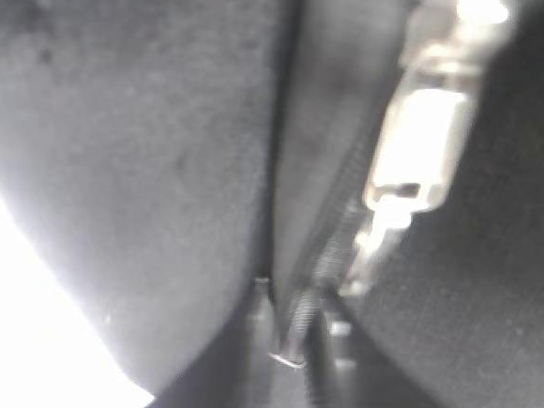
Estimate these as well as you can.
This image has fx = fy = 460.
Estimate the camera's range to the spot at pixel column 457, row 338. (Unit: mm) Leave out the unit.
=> 133
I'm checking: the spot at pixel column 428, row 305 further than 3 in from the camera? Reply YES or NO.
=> YES.
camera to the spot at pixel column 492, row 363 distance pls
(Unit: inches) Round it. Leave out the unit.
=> 5
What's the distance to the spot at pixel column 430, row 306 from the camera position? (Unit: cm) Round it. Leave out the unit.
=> 13
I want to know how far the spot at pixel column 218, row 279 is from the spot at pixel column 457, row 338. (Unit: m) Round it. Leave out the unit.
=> 0.07
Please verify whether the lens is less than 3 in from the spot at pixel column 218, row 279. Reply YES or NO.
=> NO.
